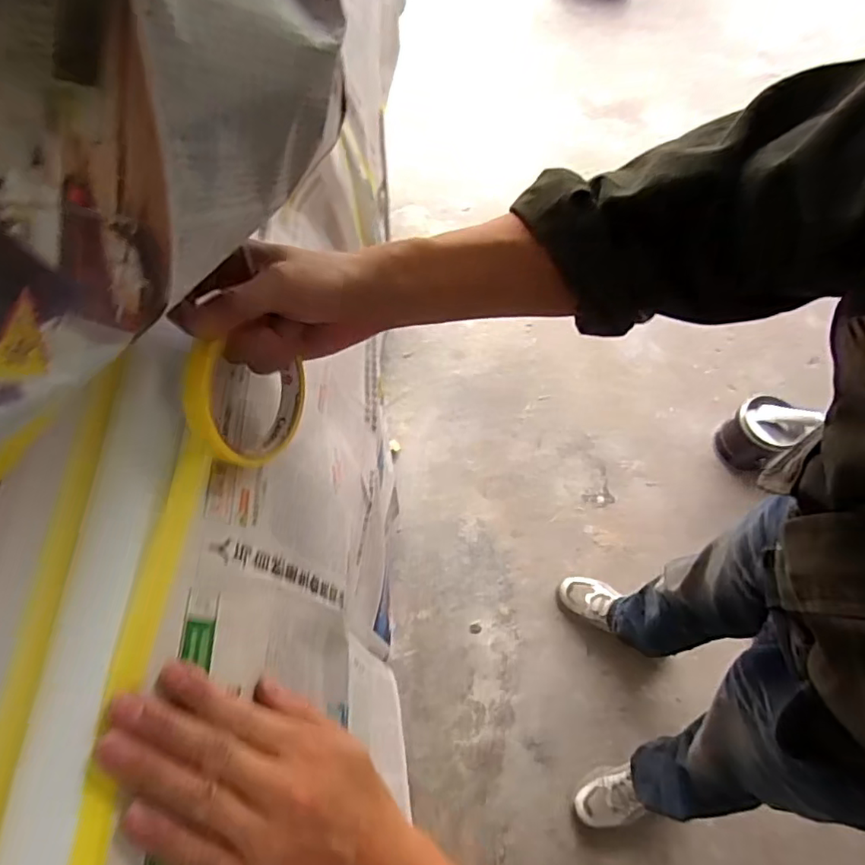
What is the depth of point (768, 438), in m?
1.35
